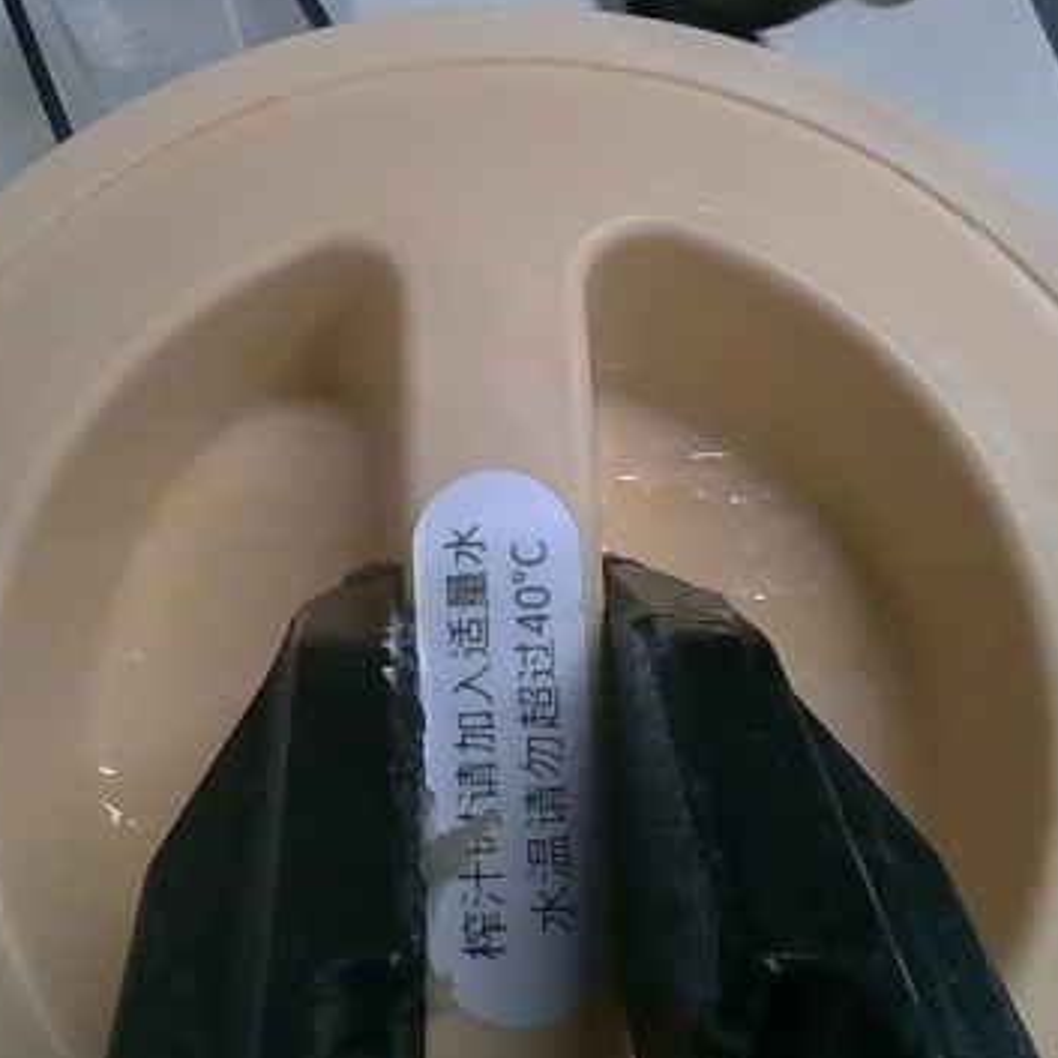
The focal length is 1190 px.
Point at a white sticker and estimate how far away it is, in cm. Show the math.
Position in the image: (499, 729)
Endpoints: (495, 471), (520, 1025)
Size in the image = sqrt((520 - 495)**2 + (1025 - 471)**2) = 555 px
Real size ~ 4.1 cm
Depth = focal length * real size / size in the image = 1190 * 4.1 / 555 = 8.8 cm
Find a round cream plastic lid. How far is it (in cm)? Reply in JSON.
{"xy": [567, 385], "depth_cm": 9.8}
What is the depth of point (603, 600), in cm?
9.2
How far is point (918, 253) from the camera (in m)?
0.108
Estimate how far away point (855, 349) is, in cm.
10.4
